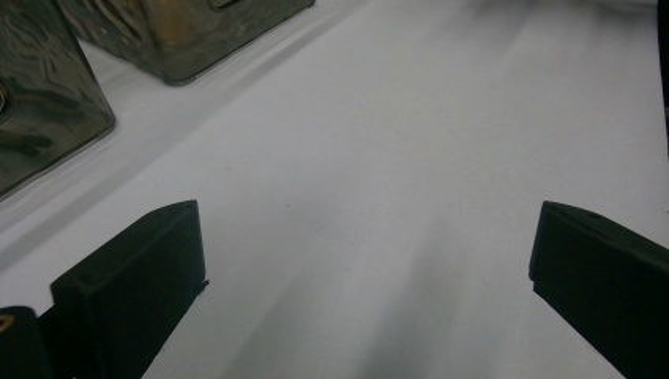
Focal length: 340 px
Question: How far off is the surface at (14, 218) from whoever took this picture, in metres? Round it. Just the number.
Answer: 0.14

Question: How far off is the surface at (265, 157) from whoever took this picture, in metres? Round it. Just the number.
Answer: 0.17

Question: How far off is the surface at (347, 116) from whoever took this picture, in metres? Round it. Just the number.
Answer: 0.20

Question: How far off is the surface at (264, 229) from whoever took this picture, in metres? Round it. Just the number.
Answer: 0.15

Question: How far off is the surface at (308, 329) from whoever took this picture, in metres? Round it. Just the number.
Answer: 0.12

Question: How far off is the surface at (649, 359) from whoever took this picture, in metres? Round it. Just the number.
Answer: 0.06

